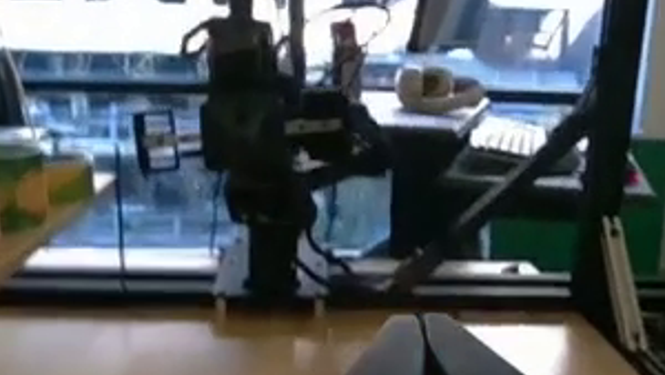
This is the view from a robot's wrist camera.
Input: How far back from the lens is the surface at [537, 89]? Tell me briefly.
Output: 312.7 centimetres from the camera.
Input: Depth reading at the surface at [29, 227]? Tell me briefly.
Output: Roughly 54.9 centimetres.
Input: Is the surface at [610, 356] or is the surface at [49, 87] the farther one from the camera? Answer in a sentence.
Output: The surface at [49, 87] sits farther back.
